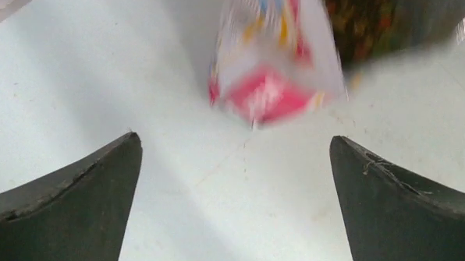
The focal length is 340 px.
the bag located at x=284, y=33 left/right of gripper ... right
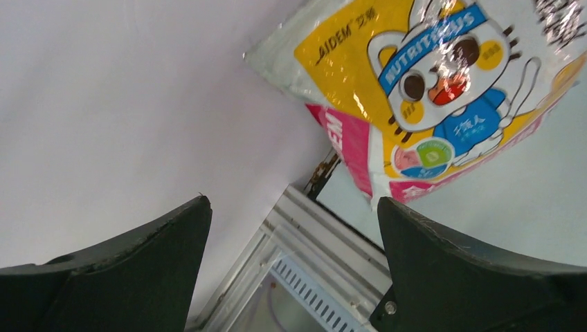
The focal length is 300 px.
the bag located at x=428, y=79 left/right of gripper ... right
